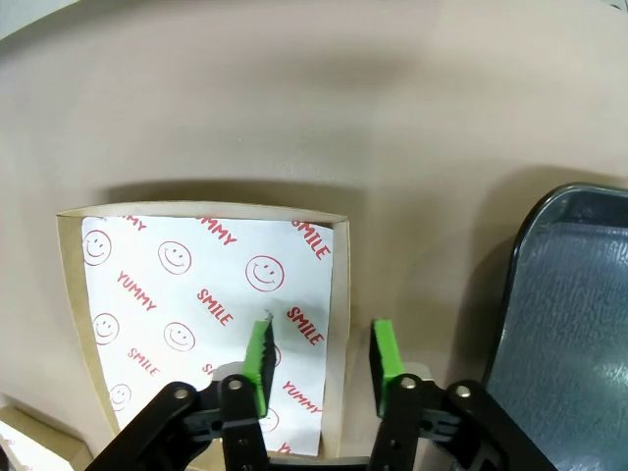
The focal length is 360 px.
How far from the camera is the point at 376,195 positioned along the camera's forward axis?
0.15 meters

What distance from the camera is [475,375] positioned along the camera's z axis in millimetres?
165

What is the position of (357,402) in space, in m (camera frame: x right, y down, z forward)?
(0.022, 0.084, 0.176)

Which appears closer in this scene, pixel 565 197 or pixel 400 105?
pixel 565 197

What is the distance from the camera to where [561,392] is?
0.517ft

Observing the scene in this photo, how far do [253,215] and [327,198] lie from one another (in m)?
0.03

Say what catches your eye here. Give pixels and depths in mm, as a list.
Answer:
- box (195, 284): 167 mm

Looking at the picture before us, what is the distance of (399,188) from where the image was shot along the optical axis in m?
0.14

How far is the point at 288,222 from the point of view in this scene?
0.495ft

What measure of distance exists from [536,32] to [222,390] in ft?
0.62

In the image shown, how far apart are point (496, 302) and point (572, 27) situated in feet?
0.47

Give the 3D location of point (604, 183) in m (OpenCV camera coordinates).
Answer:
(0.143, -0.030, 0.132)

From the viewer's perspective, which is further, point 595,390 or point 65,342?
point 65,342

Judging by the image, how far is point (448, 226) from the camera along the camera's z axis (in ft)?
0.48

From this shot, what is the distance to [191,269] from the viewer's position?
164mm

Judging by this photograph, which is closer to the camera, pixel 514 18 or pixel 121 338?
pixel 514 18

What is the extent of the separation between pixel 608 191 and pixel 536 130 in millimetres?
43

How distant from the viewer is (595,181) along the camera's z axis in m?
0.13
